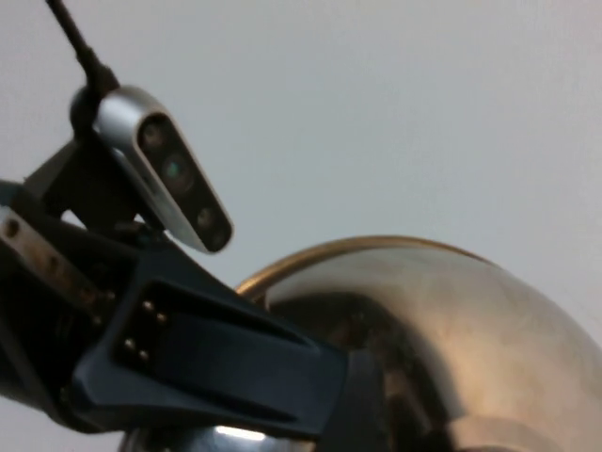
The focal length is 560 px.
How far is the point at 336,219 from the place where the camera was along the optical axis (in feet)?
1.747

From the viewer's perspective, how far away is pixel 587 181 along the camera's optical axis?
1.382 ft

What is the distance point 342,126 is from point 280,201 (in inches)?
3.68

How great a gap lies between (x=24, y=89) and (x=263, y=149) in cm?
23.9

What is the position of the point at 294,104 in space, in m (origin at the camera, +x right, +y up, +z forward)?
(-0.001, 0.125, 0.515)

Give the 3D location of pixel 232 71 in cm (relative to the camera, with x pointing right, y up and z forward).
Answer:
(-5.8, 15.6, 51.9)

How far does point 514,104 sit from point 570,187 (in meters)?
0.078

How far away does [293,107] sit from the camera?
51.6cm

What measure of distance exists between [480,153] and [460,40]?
0.305 ft

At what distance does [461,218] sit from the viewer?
1.607 ft

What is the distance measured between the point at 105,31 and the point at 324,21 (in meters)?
0.214

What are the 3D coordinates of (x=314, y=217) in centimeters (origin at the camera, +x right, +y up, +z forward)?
(1.8, 2.2, 53.8)

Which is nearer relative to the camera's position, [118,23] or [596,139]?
[596,139]

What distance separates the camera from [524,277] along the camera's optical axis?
1.521ft

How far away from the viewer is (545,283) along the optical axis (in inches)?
17.82

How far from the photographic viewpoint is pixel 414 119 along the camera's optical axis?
491mm

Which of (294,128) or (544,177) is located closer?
(544,177)

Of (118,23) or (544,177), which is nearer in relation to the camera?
(544,177)

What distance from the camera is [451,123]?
0.477 m

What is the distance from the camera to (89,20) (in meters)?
0.545

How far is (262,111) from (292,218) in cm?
10.5
